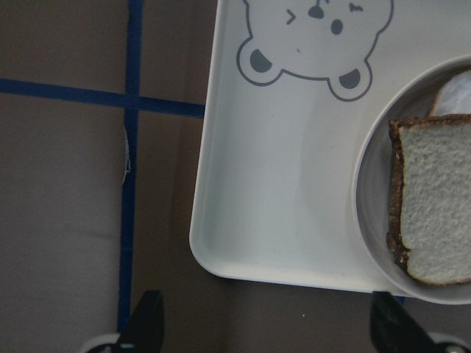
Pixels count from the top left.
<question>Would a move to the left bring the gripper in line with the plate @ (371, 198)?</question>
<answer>no</answer>
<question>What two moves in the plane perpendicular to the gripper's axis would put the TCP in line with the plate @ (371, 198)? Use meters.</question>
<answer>0.095 meters to the right, then 0.027 meters up</answer>
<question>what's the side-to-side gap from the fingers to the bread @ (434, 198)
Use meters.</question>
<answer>0.131 meters to the right</answer>
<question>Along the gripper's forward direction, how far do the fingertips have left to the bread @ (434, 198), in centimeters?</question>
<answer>9.5 centimeters</answer>
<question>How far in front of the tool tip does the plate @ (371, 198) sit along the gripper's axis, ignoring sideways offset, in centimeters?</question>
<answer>12.2 centimeters</answer>
